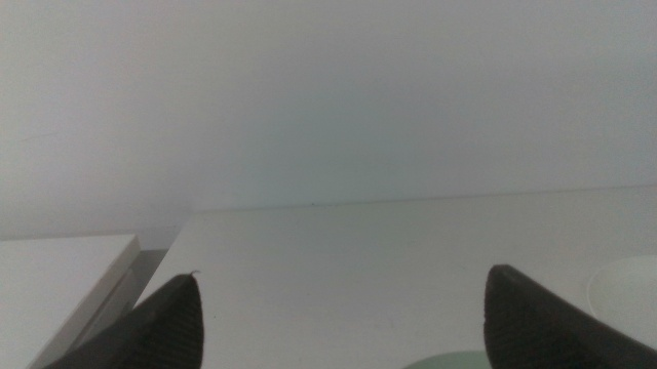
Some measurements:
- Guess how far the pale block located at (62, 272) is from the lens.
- 53.1 cm
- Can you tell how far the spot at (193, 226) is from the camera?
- 63.0 cm
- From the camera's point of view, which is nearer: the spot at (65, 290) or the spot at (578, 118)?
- the spot at (65, 290)
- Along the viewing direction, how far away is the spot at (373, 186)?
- 65.0 cm
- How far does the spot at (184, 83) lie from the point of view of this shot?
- 59.6 cm
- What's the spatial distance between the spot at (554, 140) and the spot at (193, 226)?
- 49.8 cm
